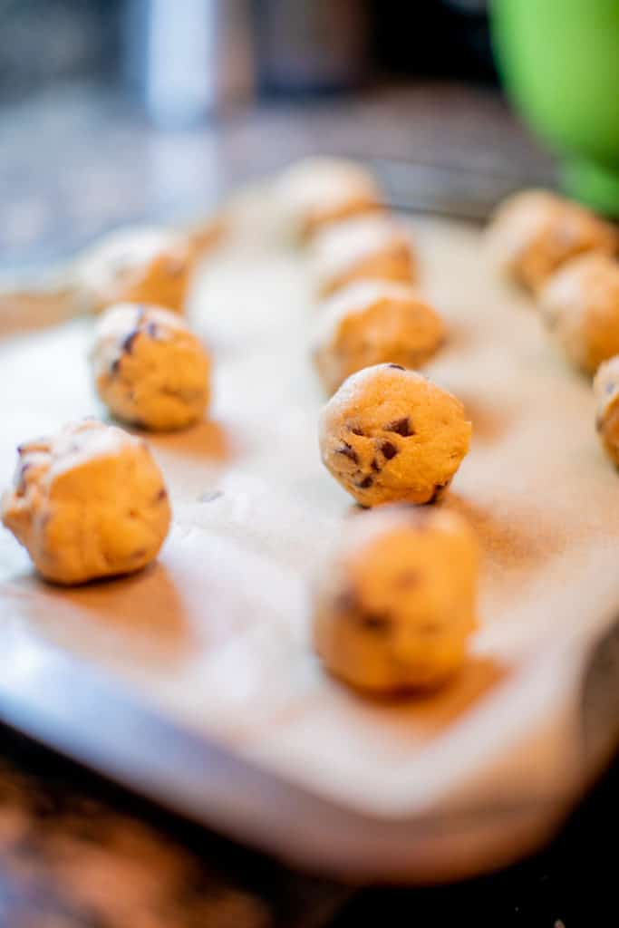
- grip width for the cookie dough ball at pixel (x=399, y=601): 3.3 centimeters
